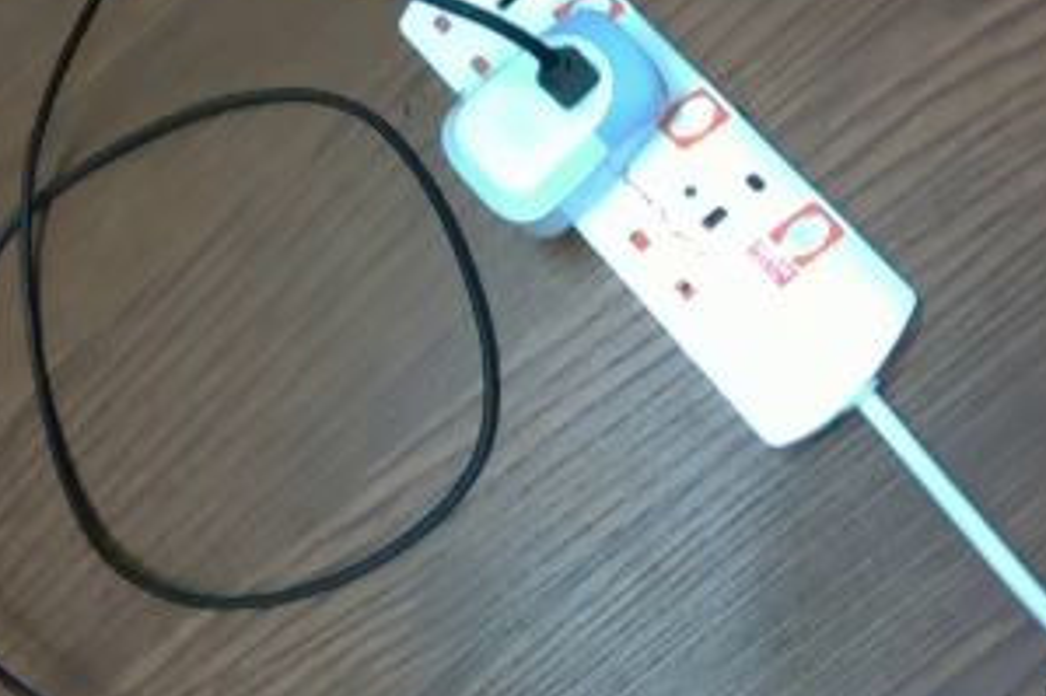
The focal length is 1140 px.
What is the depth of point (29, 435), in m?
0.464
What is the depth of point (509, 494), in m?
0.400
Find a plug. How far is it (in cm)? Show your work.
Location: (543, 127)
Edge pixels: (478, 195), (639, 45)
Size in pixels = √((639 - 478)² + (195 - 45)²) = 220 px
True size ≈ 6.8 cm
Depth = focal length · true size / size in pixels = 1140 · 6.8 / 220 = 35.2 cm
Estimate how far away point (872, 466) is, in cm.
36.4
